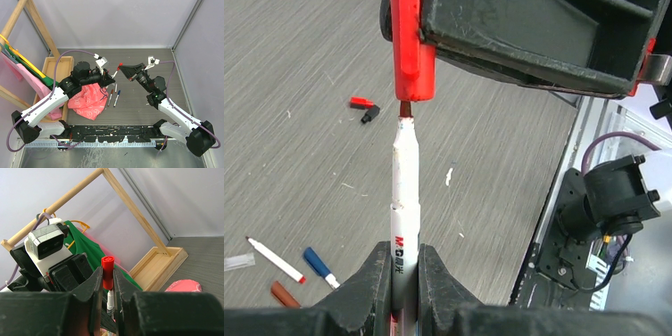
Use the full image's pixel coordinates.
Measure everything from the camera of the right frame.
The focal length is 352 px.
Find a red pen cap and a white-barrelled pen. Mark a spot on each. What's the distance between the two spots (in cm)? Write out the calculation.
Red pen cap: pixel (412, 49), depth: about 8.9 cm
White-barrelled pen: pixel (404, 191), depth: about 11.1 cm
Difference in the image plane: about 3.5 cm
Depth difference = 11.1 - 8.9 = 2.2 cm
Total distance = sqrt(difference in the image plane^2 + depth difference^2) = sqrt(3.5^2 + 2.2^2) = 4.1 cm
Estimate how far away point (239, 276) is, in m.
0.399
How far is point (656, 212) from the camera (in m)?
0.399
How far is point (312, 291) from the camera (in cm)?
41.3
